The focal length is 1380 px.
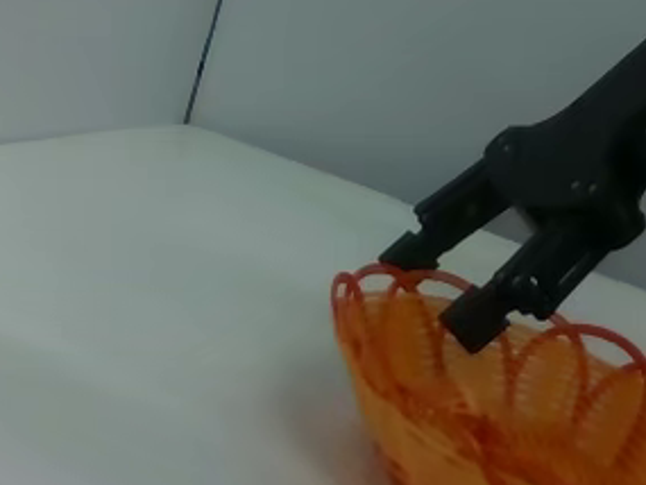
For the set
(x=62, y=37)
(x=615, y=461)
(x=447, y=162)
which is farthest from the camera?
(x=447, y=162)

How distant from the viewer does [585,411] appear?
498 millimetres

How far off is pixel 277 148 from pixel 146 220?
249 mm

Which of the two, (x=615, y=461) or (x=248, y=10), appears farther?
(x=248, y=10)

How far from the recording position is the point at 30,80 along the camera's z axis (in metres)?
0.72

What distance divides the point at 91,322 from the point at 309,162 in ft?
1.31

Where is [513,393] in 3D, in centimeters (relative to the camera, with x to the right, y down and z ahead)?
(6.7, 5.4, 50.6)

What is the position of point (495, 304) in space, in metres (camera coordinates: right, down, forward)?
(0.056, 0.021, 0.465)

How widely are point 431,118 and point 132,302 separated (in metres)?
0.37

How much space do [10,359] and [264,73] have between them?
46.9 cm

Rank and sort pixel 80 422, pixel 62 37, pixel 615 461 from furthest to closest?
pixel 62 37
pixel 615 461
pixel 80 422

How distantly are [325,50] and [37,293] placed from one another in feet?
1.31

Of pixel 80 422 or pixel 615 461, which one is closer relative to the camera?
pixel 80 422

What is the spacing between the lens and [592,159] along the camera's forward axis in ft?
1.50

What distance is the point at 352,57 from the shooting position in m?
0.88

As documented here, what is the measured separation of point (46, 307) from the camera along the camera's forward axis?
0.52 m

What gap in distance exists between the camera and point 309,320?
0.59 metres

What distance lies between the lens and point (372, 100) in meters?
0.88

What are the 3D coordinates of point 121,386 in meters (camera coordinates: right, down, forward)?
(-0.068, 0.049, 0.463)

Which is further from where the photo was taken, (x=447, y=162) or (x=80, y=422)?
(x=447, y=162)

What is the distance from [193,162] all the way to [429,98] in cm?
15.8

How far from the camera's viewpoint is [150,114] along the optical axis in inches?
33.90

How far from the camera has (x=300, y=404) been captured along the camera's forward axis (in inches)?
19.52
